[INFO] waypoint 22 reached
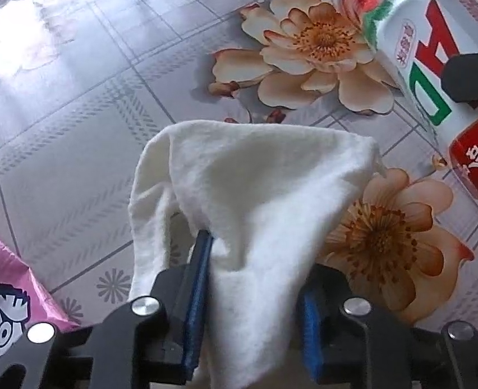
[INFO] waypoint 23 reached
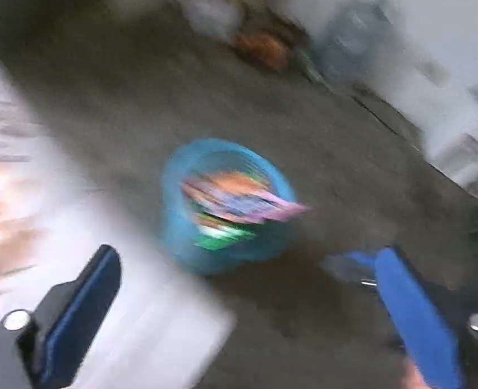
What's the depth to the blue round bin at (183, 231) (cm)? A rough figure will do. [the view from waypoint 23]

About 64 cm

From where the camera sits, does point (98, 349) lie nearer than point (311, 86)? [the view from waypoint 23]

Yep

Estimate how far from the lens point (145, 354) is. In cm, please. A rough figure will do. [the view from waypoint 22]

About 7 cm

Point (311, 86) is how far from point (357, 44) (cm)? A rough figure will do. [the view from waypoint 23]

About 27 cm

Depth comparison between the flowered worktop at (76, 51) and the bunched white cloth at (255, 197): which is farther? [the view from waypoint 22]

The flowered worktop

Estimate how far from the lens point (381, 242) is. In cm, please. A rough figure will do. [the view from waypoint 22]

About 13 cm

